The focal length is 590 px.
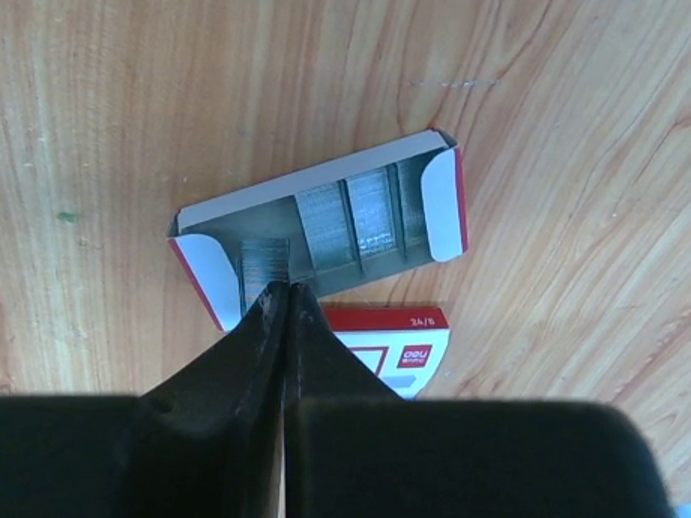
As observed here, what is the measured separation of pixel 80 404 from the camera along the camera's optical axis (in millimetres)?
33

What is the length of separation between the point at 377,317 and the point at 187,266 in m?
0.066

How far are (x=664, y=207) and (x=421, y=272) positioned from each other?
0.266ft

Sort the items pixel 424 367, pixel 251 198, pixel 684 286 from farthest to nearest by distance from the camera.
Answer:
1. pixel 684 286
2. pixel 424 367
3. pixel 251 198

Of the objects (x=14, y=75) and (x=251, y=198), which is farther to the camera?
(x=251, y=198)

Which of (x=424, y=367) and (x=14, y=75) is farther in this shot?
(x=424, y=367)

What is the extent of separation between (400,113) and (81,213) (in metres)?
0.080

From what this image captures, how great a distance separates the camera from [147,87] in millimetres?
118

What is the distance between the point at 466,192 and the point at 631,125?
0.157ft

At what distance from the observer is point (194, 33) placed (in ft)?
0.368

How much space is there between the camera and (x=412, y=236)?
0.155m

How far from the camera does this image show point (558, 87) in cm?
14.4

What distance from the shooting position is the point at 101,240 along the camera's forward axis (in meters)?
0.143

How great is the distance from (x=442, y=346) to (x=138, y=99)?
0.121 m

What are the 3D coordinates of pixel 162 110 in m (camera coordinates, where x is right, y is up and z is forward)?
(-0.039, 0.032, 0.122)

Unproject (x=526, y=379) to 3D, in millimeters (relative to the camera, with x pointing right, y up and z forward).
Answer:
(74, -49, 247)

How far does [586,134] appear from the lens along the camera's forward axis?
6.21 inches

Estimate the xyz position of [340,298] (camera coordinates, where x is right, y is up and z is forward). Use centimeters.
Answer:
(-0.2, -1.2, 18.1)

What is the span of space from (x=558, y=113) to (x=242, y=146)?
8.1 centimetres

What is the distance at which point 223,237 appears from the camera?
5.58 inches

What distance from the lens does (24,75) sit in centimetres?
10.9

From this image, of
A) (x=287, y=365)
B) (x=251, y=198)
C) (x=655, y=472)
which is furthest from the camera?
(x=251, y=198)

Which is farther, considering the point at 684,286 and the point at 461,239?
the point at 684,286
